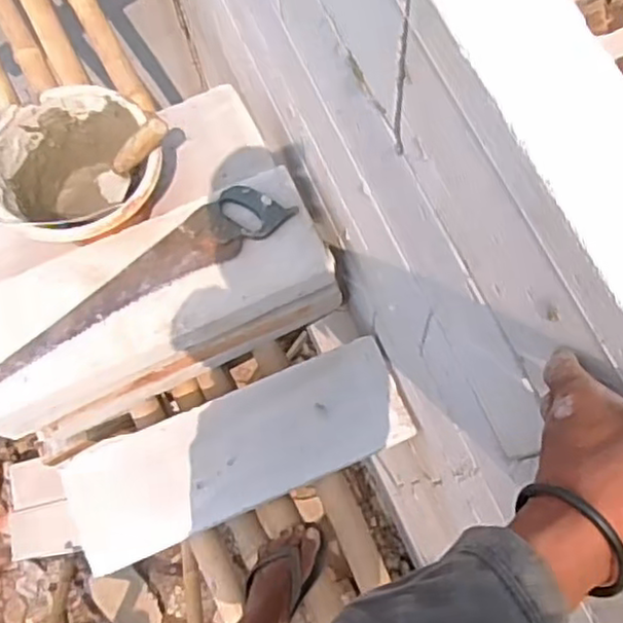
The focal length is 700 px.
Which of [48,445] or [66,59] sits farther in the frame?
[66,59]

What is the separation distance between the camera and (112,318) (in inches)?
43.75

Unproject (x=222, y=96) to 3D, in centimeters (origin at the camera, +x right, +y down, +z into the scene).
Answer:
(-16.4, -40.0, 130.7)

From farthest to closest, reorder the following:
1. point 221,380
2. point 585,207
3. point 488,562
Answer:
point 221,380, point 585,207, point 488,562

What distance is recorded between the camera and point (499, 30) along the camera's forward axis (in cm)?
39.7

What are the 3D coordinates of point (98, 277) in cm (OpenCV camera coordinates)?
(-33.6, -5.5, 112.9)

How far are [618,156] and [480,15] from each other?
11.6 centimetres

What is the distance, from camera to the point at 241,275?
3.662 ft

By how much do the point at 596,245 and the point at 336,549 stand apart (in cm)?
101.9

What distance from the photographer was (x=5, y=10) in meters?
1.795

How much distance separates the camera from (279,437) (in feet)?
4.191

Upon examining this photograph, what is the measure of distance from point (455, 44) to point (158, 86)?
8.213ft

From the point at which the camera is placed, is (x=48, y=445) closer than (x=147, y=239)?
No

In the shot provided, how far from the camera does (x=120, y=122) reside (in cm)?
116.0

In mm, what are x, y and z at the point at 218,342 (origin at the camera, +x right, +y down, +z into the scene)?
(-162, 55, 1237)

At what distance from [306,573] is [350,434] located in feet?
0.820

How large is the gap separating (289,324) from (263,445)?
227 millimetres

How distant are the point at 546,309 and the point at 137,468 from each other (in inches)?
38.73

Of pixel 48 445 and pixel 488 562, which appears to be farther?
pixel 48 445

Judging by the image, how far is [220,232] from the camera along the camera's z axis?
1.125 meters

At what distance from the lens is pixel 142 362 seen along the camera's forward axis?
1.128 meters

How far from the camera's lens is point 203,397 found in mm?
1412

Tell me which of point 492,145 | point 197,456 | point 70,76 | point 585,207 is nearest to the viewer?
point 585,207
